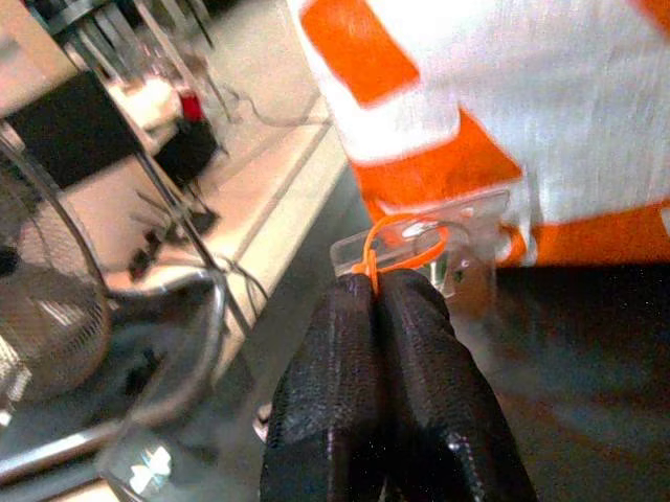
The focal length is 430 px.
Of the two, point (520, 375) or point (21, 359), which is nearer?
point (520, 375)

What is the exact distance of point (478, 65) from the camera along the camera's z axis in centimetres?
16.6

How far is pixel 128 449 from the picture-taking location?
296 millimetres

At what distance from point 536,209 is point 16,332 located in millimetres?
573

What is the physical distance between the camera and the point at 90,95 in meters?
0.57

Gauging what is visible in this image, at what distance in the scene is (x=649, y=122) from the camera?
0.15 m

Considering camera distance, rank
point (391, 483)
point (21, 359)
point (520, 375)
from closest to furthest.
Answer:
point (391, 483), point (520, 375), point (21, 359)

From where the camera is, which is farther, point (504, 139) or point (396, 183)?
point (396, 183)

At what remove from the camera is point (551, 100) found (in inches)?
6.42

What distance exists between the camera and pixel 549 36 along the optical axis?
5.78 inches

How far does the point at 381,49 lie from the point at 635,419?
0.20 meters

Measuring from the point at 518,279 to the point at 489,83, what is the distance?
0.13m

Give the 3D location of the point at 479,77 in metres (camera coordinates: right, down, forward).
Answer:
(0.058, -0.068, 0.169)

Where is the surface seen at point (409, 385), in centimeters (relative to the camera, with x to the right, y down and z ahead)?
(1.1, 2.0, 6.2)

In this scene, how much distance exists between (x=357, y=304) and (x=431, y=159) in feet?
0.50

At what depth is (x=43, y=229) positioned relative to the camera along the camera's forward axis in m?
0.52

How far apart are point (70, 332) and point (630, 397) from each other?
564 mm

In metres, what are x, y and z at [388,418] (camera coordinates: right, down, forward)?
(0.008, 0.025, 0.062)

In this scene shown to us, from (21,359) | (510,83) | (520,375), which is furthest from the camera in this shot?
(21,359)

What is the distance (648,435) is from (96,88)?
26.70 inches

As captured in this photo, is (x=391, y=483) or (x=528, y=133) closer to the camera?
(x=391, y=483)

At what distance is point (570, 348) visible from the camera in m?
0.22

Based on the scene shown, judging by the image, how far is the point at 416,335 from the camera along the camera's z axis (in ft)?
0.23
